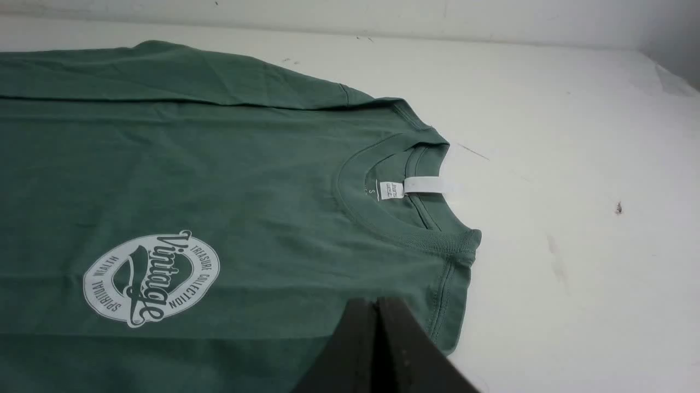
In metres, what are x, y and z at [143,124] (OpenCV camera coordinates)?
(-0.209, -0.078, 0.480)

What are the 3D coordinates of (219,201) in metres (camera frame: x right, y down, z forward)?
(-0.115, -0.003, 0.403)

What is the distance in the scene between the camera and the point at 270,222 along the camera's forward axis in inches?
15.25

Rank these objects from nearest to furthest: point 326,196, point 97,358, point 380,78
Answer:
point 97,358
point 326,196
point 380,78

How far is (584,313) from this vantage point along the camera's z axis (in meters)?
0.349

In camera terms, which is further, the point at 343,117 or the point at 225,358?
the point at 343,117

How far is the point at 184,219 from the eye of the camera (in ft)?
1.258

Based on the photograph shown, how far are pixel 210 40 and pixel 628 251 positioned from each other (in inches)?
21.30

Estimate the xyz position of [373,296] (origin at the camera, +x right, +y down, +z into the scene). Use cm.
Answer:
(0.9, 6.2, 34.0)

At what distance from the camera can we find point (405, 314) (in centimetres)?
10.4

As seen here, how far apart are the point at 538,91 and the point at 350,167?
304 mm

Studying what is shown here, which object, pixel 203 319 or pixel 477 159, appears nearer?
pixel 203 319

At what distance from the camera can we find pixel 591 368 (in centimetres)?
31.1

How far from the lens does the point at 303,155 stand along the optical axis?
0.463 meters

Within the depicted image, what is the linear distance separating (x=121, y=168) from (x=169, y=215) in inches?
3.10

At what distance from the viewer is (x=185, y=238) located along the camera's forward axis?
1.205 ft

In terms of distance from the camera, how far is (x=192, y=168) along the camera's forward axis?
1.421 ft

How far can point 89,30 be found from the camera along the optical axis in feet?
2.108

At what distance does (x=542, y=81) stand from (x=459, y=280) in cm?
39.3

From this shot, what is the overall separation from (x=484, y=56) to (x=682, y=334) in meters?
0.462

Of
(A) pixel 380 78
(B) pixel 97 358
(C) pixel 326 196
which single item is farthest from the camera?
(A) pixel 380 78

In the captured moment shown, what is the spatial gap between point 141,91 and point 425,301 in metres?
0.377
